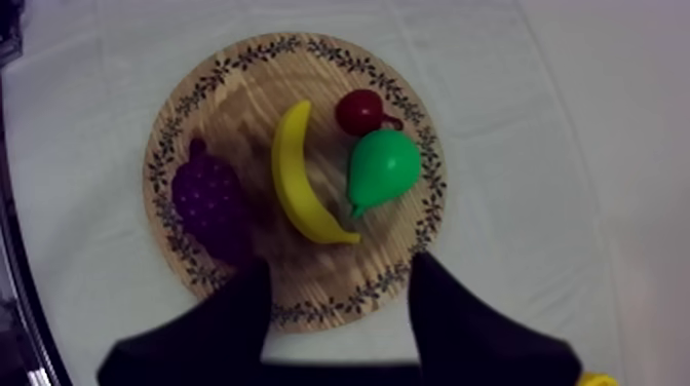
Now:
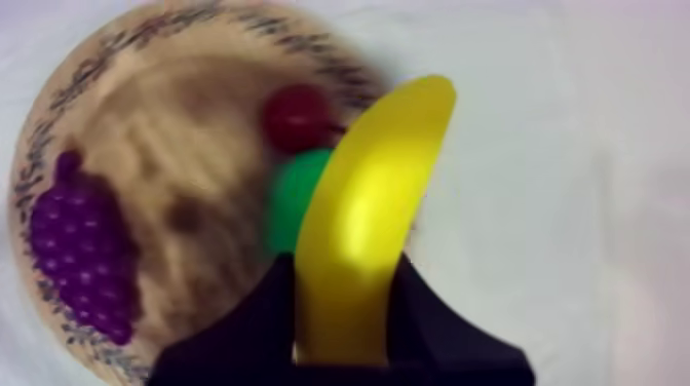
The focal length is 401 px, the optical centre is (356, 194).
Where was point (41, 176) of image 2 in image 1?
[172, 157]
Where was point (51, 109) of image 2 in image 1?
[178, 110]
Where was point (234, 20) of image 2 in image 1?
[311, 49]
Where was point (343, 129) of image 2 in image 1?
[395, 120]
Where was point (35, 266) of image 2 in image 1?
[163, 226]
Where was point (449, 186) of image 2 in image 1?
[466, 159]
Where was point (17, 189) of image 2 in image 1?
[152, 166]
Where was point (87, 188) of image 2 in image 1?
[218, 160]
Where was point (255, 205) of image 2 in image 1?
[334, 175]
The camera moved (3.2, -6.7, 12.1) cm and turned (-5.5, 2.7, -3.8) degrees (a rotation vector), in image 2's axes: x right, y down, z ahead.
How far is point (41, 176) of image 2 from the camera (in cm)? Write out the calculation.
In image 1: (172, 157)
Lens distortion: too large to triangulate
Depth: about 21.8 cm
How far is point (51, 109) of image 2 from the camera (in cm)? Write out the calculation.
In image 1: (178, 110)
Lens distortion: too large to triangulate
Depth: about 21.9 cm
